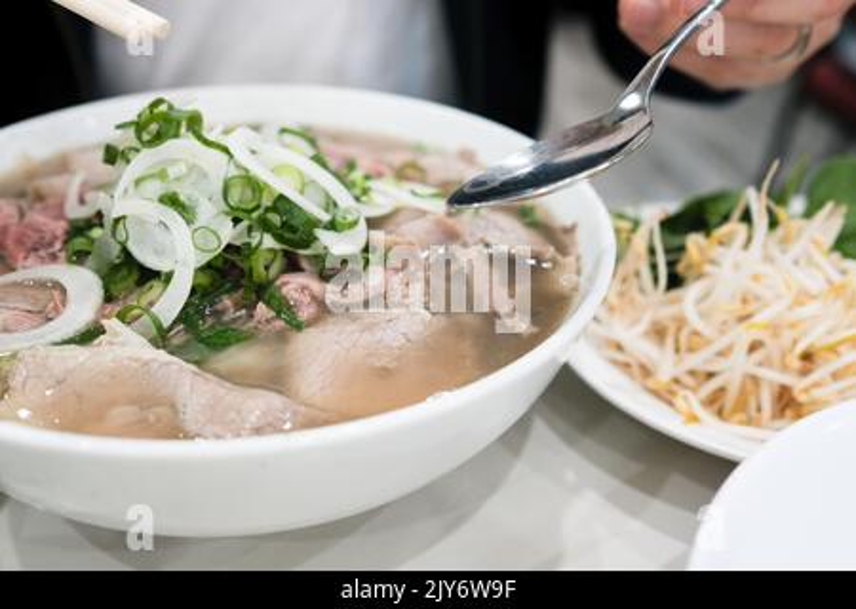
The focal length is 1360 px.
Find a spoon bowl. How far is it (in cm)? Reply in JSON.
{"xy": [558, 160], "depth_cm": 42.3}
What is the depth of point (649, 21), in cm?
47.3
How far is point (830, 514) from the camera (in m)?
0.352
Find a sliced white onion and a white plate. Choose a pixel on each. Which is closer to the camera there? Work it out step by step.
Sliced white onion: pixel (179, 259), depth ≈ 38.6 cm
White plate: pixel (647, 400), depth ≈ 43.7 cm
Depths: 38.6 < 43.7
Answer: sliced white onion
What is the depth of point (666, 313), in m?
0.481
